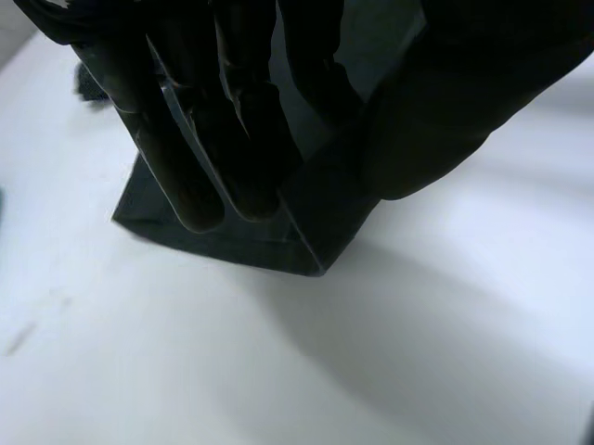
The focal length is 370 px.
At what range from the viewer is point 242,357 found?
0.204 m

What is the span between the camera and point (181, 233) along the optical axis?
10.45 inches

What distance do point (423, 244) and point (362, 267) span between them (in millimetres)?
35

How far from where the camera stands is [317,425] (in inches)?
6.80

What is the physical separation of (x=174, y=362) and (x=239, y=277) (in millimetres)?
64

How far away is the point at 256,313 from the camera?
21.3 centimetres

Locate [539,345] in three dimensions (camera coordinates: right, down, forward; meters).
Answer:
(0.104, 0.052, 0.155)

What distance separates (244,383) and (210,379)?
2.3 cm

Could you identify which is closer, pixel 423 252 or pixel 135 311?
pixel 423 252

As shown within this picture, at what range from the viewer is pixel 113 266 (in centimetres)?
28.2

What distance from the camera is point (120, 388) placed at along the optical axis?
0.749 ft

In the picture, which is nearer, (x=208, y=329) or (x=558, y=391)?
(x=558, y=391)

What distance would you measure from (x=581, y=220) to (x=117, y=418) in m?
0.276

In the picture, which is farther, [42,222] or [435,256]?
[42,222]

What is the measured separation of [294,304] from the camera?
20.6 centimetres

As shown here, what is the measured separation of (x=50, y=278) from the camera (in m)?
0.308

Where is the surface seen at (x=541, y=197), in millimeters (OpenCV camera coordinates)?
(122, -14, 181)
